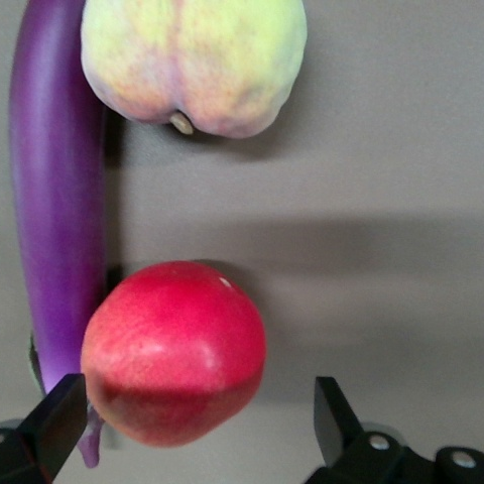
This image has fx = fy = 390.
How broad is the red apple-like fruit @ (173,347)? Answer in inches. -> roughly 3.1 inches
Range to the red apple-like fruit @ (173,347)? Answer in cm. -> roughly 14.7 centimetres
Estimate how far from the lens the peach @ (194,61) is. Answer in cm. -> roughly 12.1 centimetres
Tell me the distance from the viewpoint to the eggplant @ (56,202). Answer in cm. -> roughly 16.8 centimetres
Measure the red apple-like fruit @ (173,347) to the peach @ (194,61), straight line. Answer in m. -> roughly 0.100 metres
